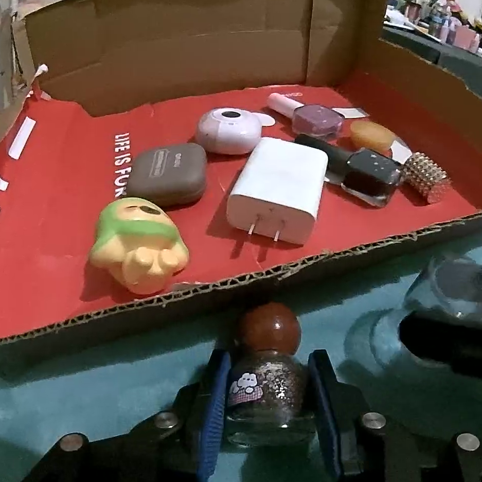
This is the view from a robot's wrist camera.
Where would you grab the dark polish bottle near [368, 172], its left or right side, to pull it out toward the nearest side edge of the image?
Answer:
right
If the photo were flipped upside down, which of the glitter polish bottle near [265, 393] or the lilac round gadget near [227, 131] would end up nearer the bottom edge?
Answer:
the lilac round gadget
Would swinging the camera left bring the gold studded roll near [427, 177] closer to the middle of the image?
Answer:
no
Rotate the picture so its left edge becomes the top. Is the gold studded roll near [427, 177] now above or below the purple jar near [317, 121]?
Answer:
below
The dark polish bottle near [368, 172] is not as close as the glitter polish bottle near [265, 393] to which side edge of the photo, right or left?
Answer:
left
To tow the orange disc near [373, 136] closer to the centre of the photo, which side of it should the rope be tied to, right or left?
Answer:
left
